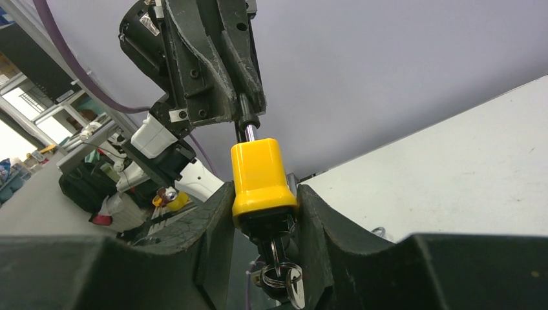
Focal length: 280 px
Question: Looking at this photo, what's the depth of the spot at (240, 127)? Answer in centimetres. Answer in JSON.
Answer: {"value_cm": 15.3}

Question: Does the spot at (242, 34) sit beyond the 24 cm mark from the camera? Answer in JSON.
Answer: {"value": false}

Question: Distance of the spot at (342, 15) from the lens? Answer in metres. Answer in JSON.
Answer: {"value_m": 0.623}

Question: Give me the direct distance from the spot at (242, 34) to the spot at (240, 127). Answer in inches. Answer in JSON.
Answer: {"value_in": 3.0}

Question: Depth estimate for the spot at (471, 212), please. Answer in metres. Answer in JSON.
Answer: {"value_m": 0.537}

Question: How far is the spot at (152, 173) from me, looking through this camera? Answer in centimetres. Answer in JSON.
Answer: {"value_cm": 54.0}

